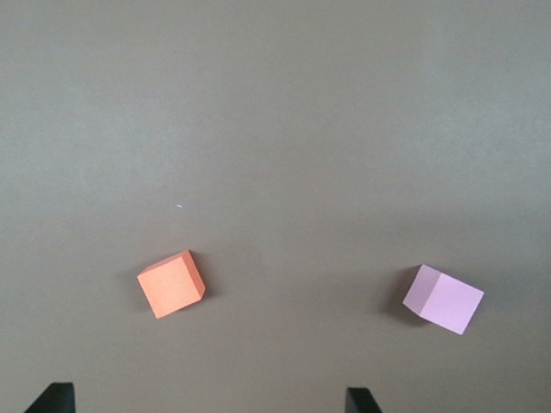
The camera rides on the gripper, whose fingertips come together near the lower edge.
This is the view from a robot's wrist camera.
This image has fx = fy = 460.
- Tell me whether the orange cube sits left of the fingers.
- yes
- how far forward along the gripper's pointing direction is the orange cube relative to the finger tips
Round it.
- about 41cm
